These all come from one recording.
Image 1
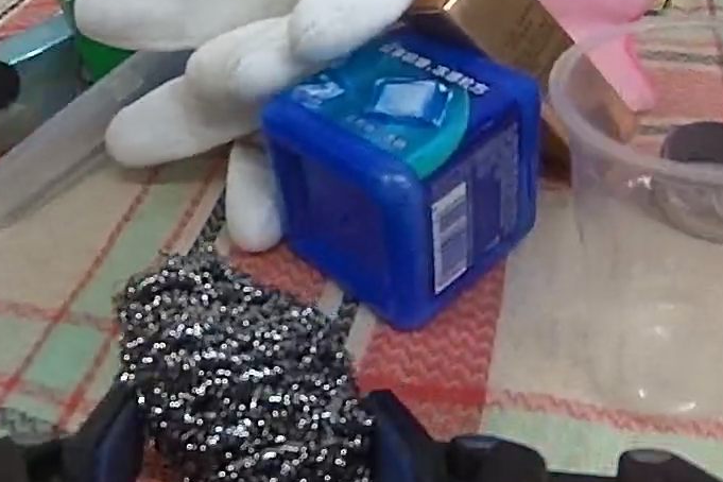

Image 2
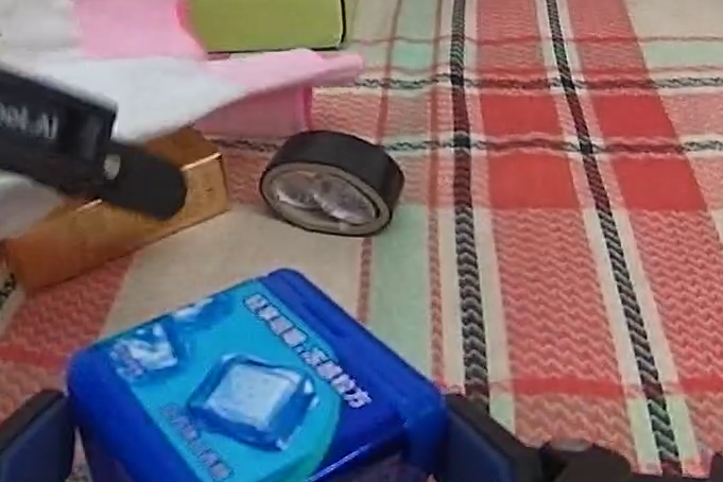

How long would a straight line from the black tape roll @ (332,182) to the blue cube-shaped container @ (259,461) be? 16.1 cm
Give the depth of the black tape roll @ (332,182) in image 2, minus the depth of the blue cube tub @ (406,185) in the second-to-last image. 8.5 cm
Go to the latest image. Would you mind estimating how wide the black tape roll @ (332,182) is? 4.5 cm
